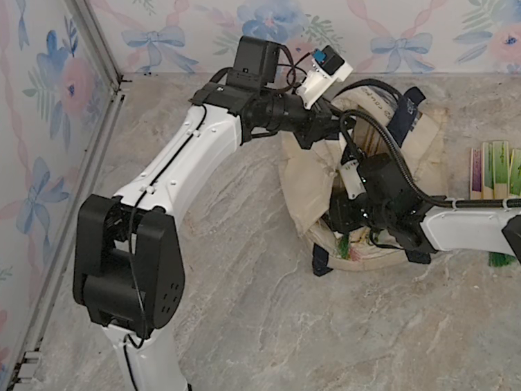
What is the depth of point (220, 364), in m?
0.832
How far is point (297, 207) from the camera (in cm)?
90.4
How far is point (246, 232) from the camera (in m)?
0.975
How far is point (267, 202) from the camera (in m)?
1.024
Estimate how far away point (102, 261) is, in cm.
49.9
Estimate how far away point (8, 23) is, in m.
0.885
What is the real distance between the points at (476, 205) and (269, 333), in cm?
42.7
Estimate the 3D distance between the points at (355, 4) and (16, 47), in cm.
65.7
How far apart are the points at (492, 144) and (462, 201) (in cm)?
44.2
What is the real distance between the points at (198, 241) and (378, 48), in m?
0.591
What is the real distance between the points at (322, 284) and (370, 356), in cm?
14.3
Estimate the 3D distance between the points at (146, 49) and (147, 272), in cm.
83.5
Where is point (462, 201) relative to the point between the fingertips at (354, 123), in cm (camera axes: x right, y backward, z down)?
13.7, 15.3, 10.6
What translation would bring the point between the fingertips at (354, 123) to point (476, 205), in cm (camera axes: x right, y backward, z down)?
14.8, 17.8, 10.8
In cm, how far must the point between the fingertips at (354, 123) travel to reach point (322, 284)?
29.7
